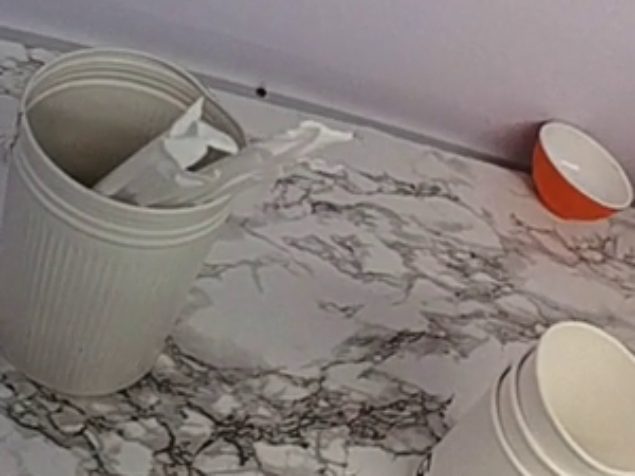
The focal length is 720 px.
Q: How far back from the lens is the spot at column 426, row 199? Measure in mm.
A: 622 millimeters
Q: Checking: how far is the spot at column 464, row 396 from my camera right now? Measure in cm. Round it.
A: 49 centimeters
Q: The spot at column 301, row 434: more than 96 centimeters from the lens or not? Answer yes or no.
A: no
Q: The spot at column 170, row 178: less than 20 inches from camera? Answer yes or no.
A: yes
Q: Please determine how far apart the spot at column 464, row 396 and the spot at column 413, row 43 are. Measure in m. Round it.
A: 0.32 meters
